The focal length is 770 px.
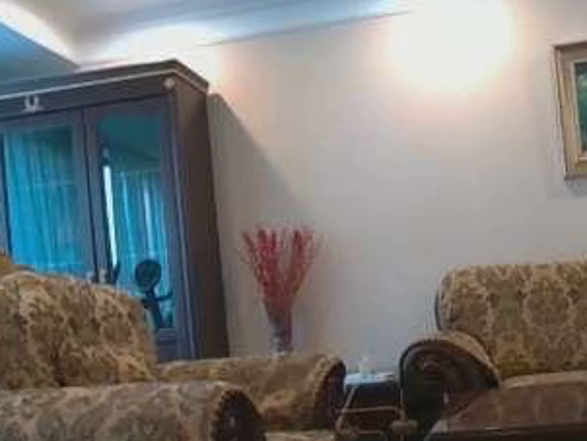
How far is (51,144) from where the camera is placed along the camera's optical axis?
4.12 metres

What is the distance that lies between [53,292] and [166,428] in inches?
34.44

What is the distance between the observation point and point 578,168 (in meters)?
3.76

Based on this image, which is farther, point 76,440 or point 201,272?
point 201,272

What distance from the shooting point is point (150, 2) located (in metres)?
4.42

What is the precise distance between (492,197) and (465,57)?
2.419 feet

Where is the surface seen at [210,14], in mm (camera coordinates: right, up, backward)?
(-425, 1102, -4410)

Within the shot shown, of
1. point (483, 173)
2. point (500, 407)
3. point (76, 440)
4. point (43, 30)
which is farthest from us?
point (43, 30)

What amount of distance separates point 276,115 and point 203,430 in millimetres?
2878

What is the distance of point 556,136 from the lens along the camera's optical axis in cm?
381.0

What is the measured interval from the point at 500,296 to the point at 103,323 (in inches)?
73.08

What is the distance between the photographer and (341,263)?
4.04 meters

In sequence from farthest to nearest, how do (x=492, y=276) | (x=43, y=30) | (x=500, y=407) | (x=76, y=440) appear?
(x=43, y=30), (x=492, y=276), (x=500, y=407), (x=76, y=440)

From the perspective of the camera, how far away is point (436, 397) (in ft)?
9.61

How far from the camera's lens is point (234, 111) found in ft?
14.13

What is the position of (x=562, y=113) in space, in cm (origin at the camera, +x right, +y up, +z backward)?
(135.4, 53.2, -380.4)

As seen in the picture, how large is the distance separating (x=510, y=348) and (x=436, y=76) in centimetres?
147.8

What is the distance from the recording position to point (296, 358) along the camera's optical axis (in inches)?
101.47

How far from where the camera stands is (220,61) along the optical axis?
14.325 ft

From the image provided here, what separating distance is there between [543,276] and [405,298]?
746 mm

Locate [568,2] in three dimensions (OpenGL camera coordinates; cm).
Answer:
(139.3, 109.1, -387.8)

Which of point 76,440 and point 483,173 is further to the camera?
point 483,173

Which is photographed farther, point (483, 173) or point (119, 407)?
point (483, 173)
